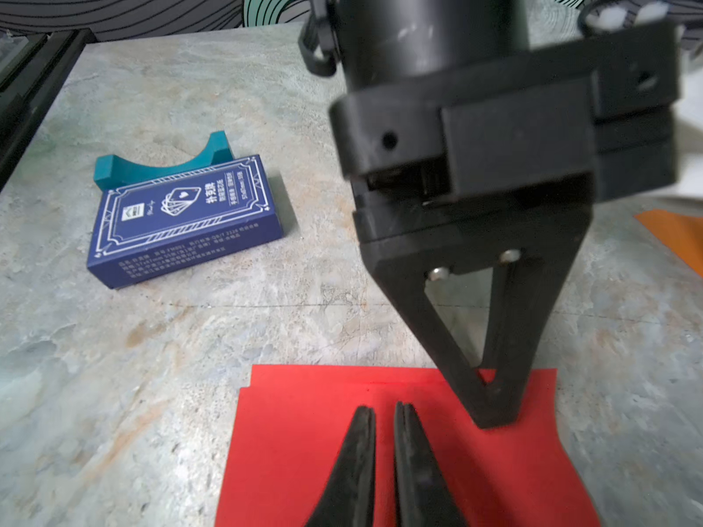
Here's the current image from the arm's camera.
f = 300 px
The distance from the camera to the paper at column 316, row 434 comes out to 111 mm.
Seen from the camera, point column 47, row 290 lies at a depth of 175 mm.
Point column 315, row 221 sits 190 mm from the camera.
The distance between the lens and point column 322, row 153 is 235 mm.
